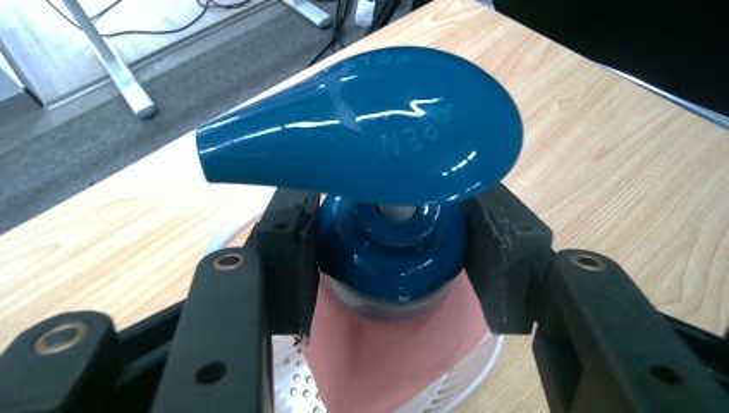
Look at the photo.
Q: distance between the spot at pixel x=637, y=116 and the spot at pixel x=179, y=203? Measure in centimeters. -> About 42.1 centimeters
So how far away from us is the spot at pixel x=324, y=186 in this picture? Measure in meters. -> About 0.071 meters
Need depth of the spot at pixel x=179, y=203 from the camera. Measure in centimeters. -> About 31.1 centimeters
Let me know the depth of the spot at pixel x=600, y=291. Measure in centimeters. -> About 6.6 centimeters
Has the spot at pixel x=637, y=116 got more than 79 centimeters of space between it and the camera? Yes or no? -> No
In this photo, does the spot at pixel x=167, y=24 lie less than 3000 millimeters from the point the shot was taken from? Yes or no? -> Yes
